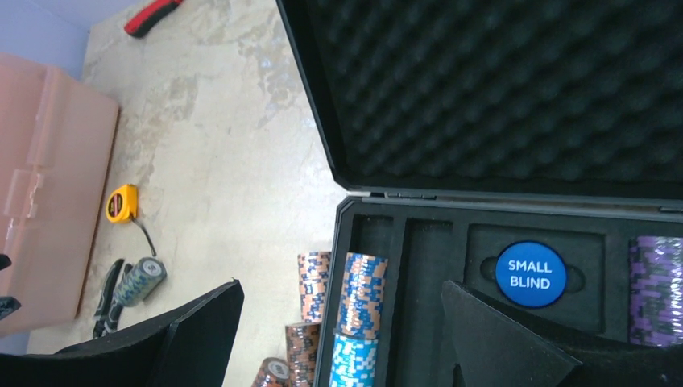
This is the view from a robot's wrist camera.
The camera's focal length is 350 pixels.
The forward offset of the case at (x=496, y=105) from the gripper's fingertips along the approach axis is 14.2 centimetres.
From the viewpoint of this photo, the blue disc at (x=530, y=266) is 26.7 centimetres away.
Relative to the gripper, the case at (x=496, y=105) is on the right.
